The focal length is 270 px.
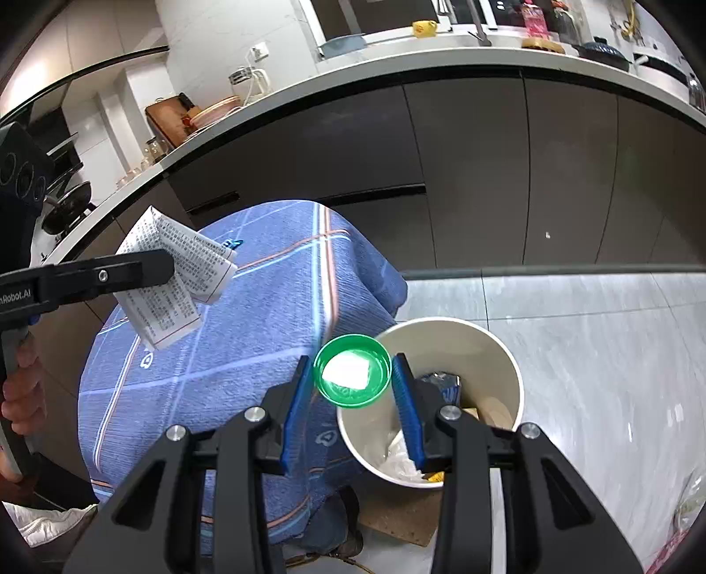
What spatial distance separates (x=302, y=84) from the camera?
594 mm

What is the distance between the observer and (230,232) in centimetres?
47.1

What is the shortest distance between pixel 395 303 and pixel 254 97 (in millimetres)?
1203

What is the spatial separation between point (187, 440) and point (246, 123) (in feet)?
3.09

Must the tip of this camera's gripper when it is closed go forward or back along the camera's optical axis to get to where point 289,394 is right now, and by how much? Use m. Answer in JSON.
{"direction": "back", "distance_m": 0.036}

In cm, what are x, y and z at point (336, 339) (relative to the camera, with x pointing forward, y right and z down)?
(13.4, -0.9, 2.3)

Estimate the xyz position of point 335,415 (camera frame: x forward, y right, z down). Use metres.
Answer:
(0.271, -0.020, 0.131)

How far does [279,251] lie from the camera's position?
351 millimetres

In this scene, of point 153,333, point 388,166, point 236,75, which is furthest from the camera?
point 236,75

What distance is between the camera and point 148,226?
0.362ft

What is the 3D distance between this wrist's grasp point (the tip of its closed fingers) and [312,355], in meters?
0.10

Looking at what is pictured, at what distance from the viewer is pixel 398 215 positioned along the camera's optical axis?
86.6 cm

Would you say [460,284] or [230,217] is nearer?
[230,217]

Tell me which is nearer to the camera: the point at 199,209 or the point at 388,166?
the point at 388,166

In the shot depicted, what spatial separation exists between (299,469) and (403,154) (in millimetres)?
774

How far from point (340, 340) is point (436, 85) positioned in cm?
72.1

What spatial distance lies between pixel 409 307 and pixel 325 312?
0.78 metres

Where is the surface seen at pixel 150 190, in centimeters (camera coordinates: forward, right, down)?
(85.9, -87.1, -43.9)

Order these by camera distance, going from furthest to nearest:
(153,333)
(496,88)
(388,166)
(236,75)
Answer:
(236,75) > (388,166) > (496,88) > (153,333)

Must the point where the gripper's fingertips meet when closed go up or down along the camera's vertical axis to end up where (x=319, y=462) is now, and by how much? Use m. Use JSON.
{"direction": "down", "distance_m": 0.160}

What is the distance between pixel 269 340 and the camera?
0.753ft

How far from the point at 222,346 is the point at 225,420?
86mm

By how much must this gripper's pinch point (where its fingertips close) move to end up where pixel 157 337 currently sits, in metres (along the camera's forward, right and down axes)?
(0.002, -0.120, -0.010)

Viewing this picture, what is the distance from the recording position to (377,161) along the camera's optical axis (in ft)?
2.43

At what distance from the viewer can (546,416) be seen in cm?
54.4

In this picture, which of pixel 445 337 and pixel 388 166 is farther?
pixel 388 166

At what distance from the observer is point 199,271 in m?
0.14
